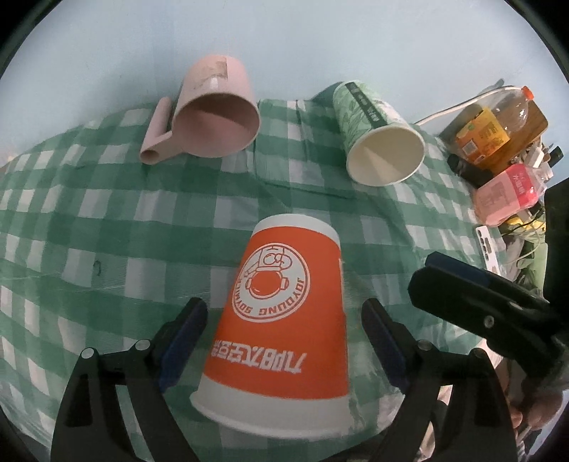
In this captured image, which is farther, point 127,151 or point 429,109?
point 429,109

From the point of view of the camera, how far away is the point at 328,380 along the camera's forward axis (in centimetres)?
6.9

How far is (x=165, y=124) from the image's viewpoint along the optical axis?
0.571 ft

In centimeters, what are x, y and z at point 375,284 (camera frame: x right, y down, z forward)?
(8.5, 4.1, 18.5)

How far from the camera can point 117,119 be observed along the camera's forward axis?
0.175 metres

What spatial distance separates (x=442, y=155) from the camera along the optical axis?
31.3 cm

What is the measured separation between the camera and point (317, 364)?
72 millimetres

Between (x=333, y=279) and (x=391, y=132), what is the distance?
0.187 metres

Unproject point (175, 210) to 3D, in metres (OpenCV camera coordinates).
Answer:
(-0.087, -0.024, 0.162)

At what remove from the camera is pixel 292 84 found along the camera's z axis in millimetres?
230

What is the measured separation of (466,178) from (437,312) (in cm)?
41.6

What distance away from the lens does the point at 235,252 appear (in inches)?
6.45

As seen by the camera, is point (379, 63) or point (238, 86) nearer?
point (238, 86)

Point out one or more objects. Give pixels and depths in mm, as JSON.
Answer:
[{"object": "green leaf-printed paper cup", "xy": [380, 149], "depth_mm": 230}, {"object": "handle", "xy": [159, 123], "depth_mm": 167}, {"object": "white astronaut logo", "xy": [284, 313], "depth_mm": 85}]

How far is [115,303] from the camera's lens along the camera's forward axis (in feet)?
0.407

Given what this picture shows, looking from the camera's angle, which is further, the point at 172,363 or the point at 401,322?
the point at 401,322

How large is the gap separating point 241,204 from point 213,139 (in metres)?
0.070

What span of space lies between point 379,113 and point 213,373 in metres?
0.228
